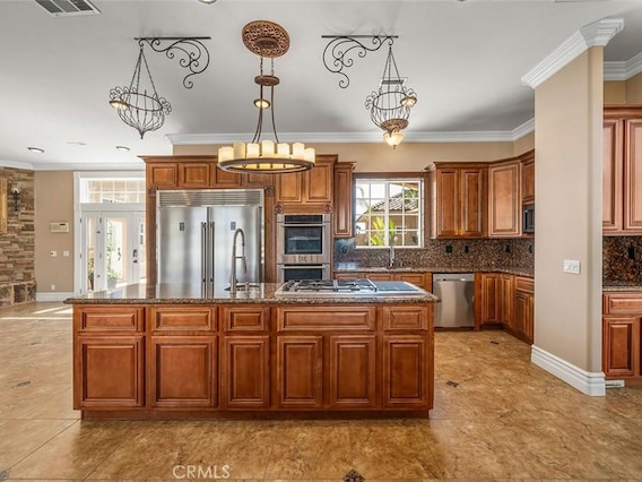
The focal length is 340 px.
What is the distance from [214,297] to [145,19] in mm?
2227

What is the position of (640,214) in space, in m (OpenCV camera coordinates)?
(2.95, -0.24, 3.14)

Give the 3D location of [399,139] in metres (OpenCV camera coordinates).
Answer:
(0.70, -0.90, 3.03)

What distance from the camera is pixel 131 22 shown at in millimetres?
2710

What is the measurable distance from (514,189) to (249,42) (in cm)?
392

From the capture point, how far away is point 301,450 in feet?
7.09

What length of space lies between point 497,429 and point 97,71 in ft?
15.7

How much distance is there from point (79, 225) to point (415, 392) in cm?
777

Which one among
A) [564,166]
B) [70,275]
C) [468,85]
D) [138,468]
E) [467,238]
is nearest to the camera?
[138,468]

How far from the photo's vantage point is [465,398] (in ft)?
9.39

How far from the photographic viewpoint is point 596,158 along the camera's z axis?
2.91m

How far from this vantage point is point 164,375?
248 cm

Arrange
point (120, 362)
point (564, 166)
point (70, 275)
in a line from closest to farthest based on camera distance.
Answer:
point (120, 362) → point (564, 166) → point (70, 275)

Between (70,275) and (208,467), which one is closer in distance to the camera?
(208,467)

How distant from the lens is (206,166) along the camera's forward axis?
4.91 m

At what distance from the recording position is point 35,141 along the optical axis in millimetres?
5793

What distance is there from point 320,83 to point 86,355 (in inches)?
129

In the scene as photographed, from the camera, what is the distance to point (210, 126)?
16.7ft

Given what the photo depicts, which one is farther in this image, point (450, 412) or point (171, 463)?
point (450, 412)

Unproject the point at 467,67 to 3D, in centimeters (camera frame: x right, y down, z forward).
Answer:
(146, -174, 342)

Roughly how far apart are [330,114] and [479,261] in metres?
3.26

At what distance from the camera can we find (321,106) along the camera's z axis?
14.2 feet

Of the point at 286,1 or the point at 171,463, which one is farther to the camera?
the point at 286,1
